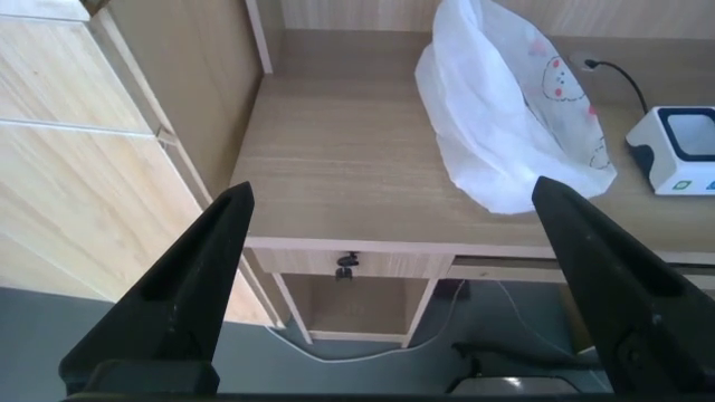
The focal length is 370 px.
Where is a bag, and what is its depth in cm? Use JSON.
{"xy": [504, 106], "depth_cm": 46.0}
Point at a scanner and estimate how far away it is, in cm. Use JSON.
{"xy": [676, 145], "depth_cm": 47.7}
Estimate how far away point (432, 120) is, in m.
0.546
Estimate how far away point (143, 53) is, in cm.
36.1
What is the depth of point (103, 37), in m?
0.323
